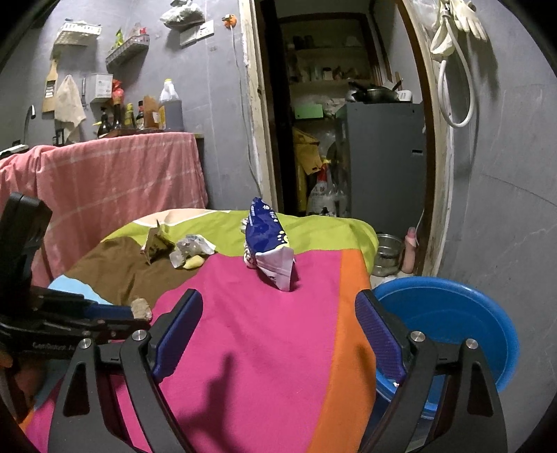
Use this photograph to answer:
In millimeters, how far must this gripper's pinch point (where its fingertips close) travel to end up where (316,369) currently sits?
58

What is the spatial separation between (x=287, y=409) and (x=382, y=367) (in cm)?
6.4

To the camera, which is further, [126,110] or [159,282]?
[126,110]

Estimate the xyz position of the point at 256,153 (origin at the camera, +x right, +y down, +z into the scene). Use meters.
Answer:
(-0.073, -0.289, 0.756)

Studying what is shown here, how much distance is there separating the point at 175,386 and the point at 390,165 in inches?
46.39

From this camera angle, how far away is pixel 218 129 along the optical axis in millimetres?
739

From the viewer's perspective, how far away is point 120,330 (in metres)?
0.12

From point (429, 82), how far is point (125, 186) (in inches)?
41.89

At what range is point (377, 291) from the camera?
11.78 inches

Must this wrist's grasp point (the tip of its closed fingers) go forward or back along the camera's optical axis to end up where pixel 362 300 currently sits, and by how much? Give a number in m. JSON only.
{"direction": "back", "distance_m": 0.030}

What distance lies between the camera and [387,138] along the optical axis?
919mm

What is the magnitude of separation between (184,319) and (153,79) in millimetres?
1098

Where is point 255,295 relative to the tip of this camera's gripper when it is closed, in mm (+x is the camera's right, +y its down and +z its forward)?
(-20, 22, 63)

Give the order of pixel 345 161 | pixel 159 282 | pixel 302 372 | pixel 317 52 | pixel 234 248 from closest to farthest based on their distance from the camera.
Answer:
pixel 302 372
pixel 159 282
pixel 234 248
pixel 345 161
pixel 317 52

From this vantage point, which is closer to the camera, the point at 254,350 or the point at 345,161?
the point at 254,350

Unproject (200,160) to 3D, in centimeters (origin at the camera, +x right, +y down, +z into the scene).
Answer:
(-30.6, -29.1, 79.8)

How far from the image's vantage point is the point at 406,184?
97.9 centimetres

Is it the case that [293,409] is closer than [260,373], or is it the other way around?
[293,409]

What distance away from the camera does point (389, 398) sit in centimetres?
13.1

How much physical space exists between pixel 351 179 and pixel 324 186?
0.55 m

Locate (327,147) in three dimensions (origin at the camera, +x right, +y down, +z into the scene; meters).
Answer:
(0.425, -0.699, 1.644)

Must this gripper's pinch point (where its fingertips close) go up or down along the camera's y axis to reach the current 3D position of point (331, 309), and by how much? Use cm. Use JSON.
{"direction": "down", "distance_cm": 2.6}

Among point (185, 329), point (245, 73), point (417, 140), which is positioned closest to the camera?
point (185, 329)

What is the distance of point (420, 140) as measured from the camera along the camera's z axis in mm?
879

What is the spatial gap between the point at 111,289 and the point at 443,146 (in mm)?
997

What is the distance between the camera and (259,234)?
0.24 m

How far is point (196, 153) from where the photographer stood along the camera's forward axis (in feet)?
2.31
